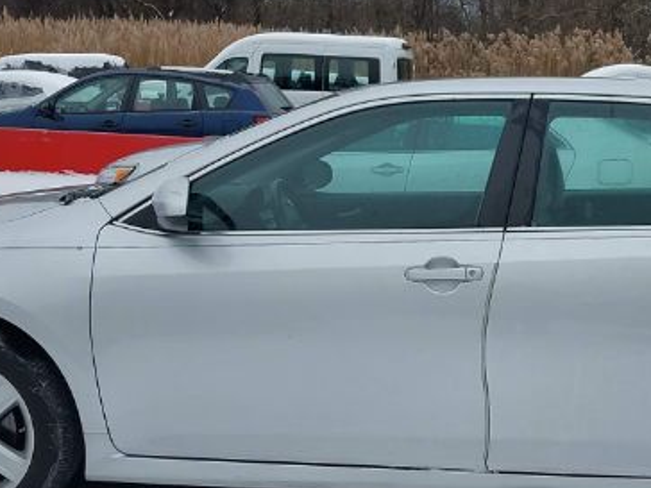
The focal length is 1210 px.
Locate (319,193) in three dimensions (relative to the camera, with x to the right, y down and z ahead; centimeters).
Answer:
(-2, -17, 408)

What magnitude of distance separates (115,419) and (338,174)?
110 centimetres

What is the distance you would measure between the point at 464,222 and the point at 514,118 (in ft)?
1.30

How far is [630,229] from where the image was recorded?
147 inches

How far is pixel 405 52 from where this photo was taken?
19.8 metres

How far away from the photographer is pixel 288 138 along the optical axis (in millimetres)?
4113

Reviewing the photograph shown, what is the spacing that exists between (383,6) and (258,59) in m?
32.9

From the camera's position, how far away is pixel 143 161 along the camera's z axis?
5.35m

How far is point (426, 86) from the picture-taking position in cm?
414

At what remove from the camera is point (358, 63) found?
1949 cm

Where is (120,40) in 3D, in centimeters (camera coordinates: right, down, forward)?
(-476, -477, 2970)

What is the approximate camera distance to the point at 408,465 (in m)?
3.83

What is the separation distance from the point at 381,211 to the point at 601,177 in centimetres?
73

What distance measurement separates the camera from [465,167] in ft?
13.0

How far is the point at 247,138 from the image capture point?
4.17 metres

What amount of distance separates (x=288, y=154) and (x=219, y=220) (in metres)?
0.32

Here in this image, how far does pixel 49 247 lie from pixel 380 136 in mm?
1158

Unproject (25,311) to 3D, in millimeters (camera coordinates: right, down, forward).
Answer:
(-973, 227, 4102)
